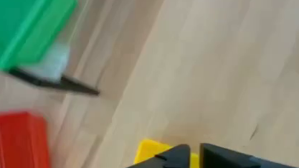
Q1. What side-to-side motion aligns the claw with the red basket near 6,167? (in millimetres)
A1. 306 mm left.

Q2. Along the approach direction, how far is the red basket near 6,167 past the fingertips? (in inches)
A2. ~10.1 in.

